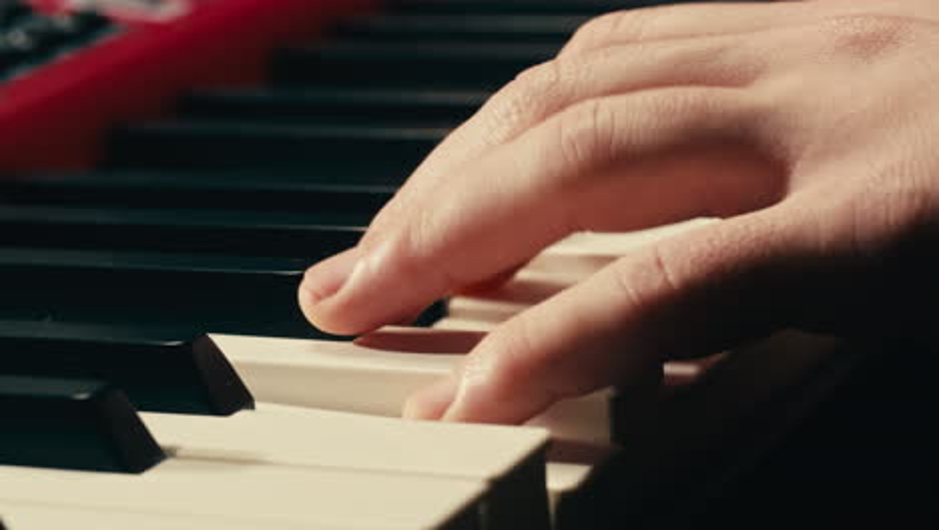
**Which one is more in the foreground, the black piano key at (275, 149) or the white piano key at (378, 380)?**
The white piano key.

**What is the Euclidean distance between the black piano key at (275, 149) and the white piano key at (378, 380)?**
4.4 in.

